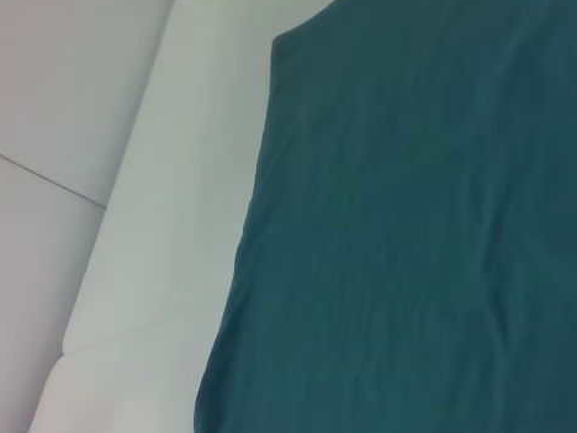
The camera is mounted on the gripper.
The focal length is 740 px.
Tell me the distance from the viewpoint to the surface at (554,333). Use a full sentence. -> The camera sees the surface at (554,333) at a depth of 35.8 cm.
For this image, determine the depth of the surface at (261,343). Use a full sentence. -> The z-distance from the camera to the surface at (261,343) is 55.4 cm.
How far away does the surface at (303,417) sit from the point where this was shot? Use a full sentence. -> The surface at (303,417) is at a depth of 47.7 cm.
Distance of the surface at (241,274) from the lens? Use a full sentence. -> From the lens, the surface at (241,274) is about 61.7 cm away.
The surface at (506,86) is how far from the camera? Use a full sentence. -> The z-distance from the camera to the surface at (506,86) is 46.9 cm.
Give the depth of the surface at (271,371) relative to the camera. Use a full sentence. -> In camera coordinates, the surface at (271,371) has a depth of 52.7 cm.
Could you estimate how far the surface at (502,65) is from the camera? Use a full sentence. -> The camera depth at the surface at (502,65) is 48.1 cm.
